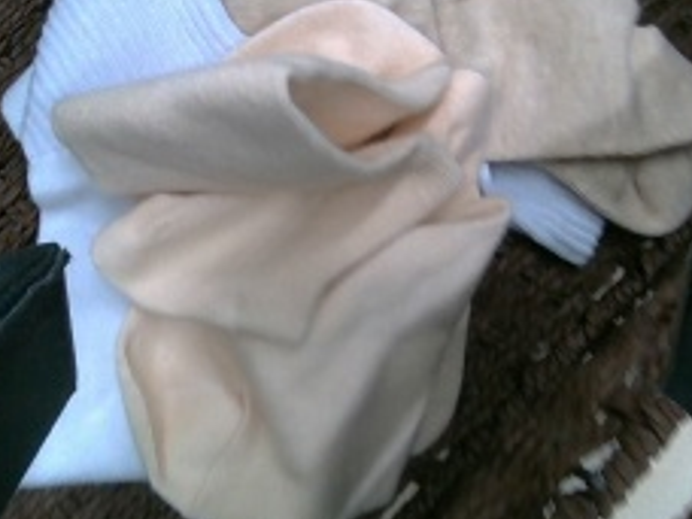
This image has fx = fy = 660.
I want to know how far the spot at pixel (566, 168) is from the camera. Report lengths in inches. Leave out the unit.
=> 8.0
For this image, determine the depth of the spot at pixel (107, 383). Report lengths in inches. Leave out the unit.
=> 7.0
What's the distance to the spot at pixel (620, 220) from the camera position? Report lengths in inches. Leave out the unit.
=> 8.2
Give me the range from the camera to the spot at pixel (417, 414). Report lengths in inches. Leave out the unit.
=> 7.3
